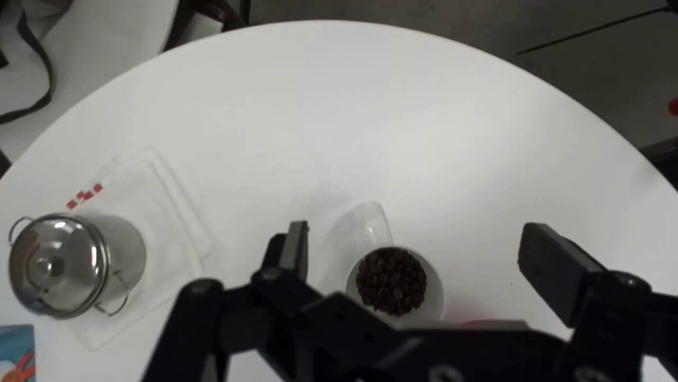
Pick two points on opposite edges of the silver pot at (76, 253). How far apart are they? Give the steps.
Actual size ≈ 8.6 cm
Edges: (77, 215), (77, 314)
Apparent size = 314 - 215 = 99 px
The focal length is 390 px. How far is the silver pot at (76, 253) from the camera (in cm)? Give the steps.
Distance from the camera = focal length × actual size / apparent size = 390 × 8.6 / 99 = 33.9 cm
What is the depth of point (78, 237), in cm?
34.3
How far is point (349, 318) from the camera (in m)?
0.090
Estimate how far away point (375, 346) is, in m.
0.081
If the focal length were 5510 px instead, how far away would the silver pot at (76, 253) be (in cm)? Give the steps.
Distance from the camera = focal length × actual size / apparent size = 5510 × 8.6 / 99 = 478.6 cm
